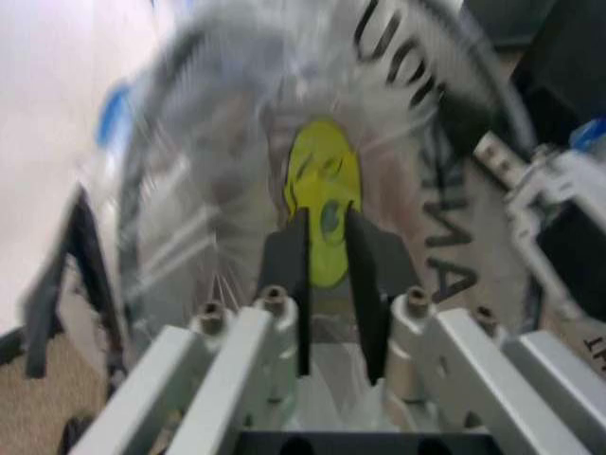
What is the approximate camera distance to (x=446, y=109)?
0.199 meters

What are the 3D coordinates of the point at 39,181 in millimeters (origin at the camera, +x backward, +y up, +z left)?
(-353, 41, 304)

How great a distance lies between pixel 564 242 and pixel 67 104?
430 millimetres

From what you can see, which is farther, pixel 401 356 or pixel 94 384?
pixel 94 384

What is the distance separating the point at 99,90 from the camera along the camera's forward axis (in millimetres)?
333

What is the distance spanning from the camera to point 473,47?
0.175 m

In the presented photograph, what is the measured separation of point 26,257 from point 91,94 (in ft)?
0.667

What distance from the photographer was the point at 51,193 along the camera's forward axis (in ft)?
1.211

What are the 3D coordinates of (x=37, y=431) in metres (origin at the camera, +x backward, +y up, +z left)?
(-0.447, -0.224, 0.387)

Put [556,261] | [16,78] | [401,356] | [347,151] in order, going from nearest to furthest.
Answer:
[401,356] < [556,261] < [347,151] < [16,78]

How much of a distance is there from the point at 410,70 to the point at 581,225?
108 mm

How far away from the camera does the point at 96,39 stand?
0.998 feet

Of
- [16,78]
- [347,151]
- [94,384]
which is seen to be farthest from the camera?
[94,384]

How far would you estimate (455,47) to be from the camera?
0.581ft

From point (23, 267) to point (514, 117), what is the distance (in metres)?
0.552

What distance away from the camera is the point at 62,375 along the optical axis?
0.485 m

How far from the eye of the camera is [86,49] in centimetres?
30.5

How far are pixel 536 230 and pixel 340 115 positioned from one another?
0.395ft

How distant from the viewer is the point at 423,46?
0.589ft

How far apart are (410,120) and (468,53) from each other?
4.4 cm

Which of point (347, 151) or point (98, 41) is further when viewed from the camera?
point (98, 41)

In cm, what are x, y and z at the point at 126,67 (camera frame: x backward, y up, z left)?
(-33.6, 13.3, 19.2)

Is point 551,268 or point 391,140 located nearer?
point 551,268
